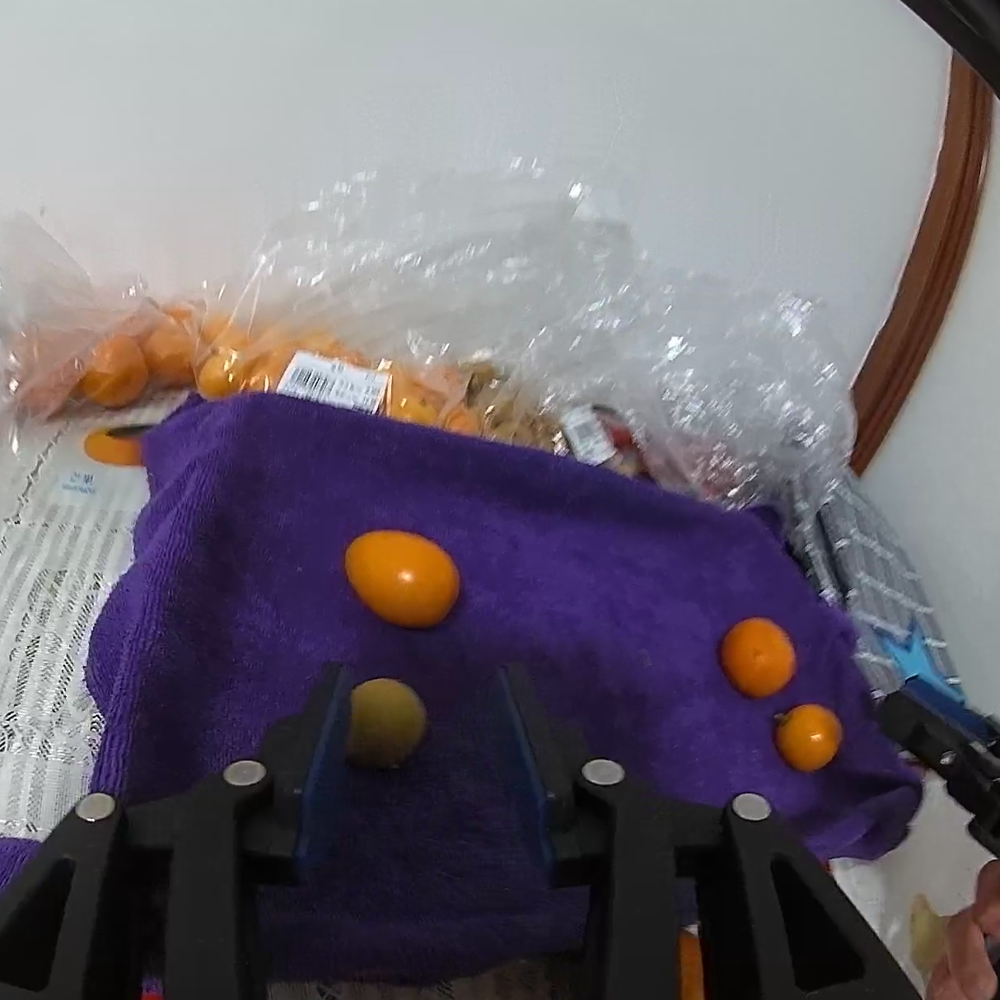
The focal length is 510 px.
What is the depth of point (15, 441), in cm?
17.1
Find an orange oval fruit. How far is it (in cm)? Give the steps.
Position in the image: (400, 576)
Edge pixels: (348, 546), (452, 605)
Size in pixels = sqrt((452 - 348)^2 + (605 - 546)^2) = 120 px
Physical size ≈ 4.1 cm
Depth = focal length * physical size / size in pixels = 510 * 4.1 / 120 = 17.4 cm
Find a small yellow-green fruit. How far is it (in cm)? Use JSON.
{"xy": [387, 725], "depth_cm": 13.1}
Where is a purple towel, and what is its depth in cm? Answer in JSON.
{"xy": [611, 584], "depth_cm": 24.0}
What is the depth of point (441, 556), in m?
0.176
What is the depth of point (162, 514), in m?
0.160
